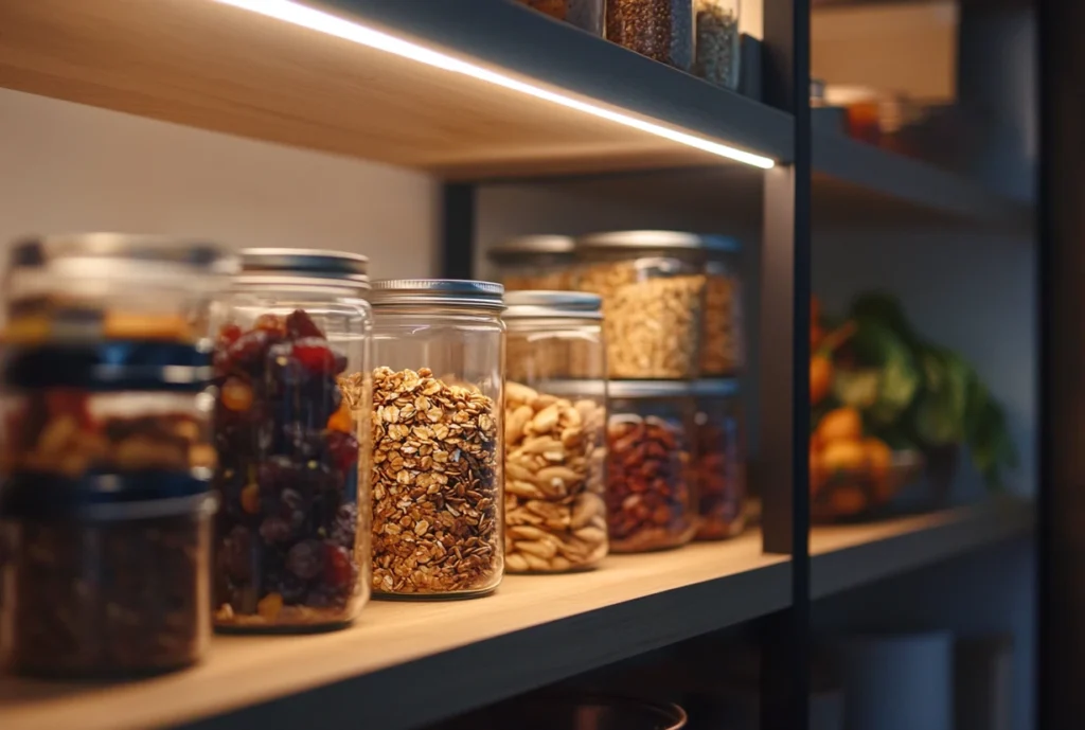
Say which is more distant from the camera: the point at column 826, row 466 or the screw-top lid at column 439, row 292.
The point at column 826, row 466.
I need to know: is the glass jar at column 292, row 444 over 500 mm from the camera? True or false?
true
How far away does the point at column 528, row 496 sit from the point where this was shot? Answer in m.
The camera is 1.309 m from the point at column 528, row 496.
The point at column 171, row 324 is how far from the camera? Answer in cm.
The depth is 95.8 cm.
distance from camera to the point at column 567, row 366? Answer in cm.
It's roughly 135.6 cm from the lens.
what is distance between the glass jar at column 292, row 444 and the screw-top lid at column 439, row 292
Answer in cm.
approx 17.5 cm
